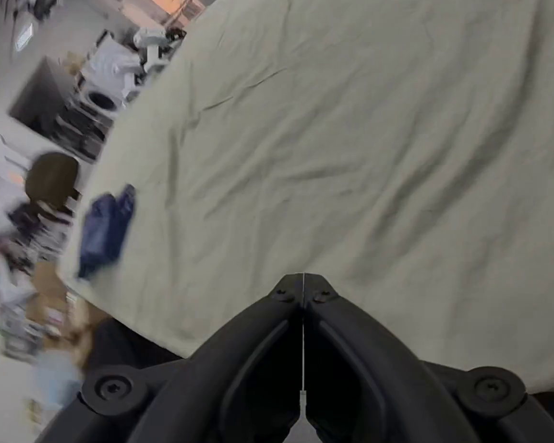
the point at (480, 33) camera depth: 6 inches.
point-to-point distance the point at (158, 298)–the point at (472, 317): 14 inches.
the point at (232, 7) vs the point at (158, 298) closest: The point at (158, 298).
